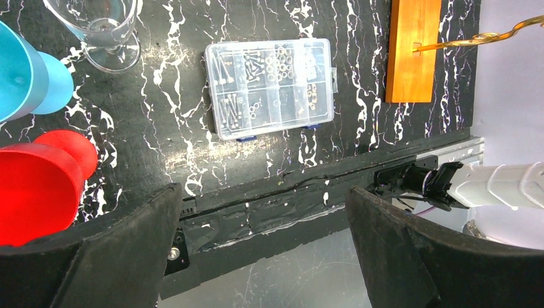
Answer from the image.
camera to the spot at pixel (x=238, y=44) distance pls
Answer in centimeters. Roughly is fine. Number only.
39
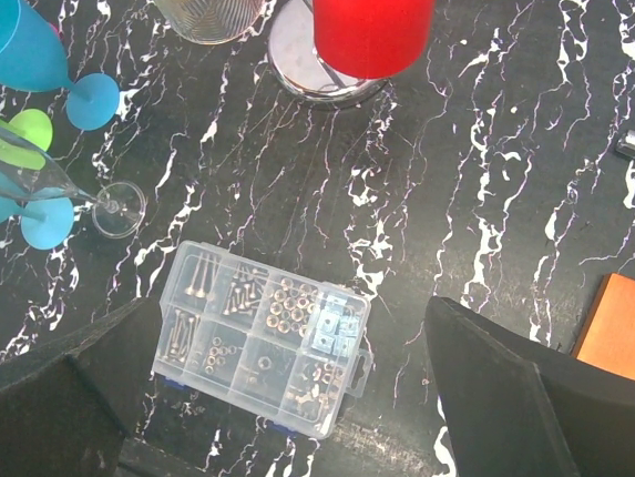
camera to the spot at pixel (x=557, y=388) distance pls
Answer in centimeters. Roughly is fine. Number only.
8
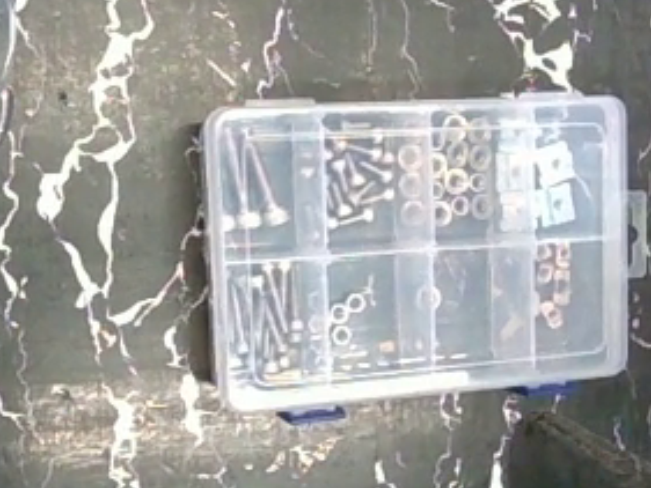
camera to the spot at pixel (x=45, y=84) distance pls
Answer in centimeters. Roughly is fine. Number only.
44
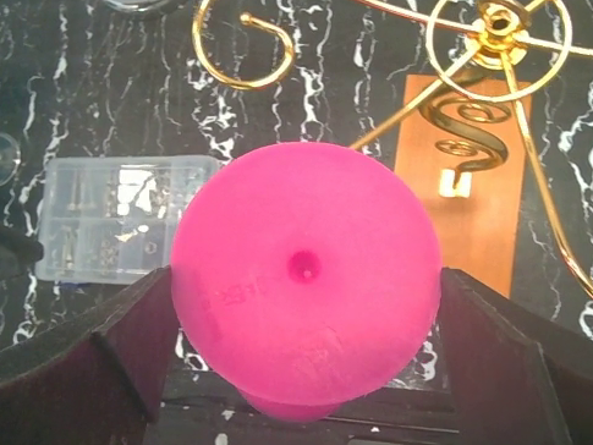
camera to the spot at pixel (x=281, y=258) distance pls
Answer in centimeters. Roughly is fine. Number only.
14
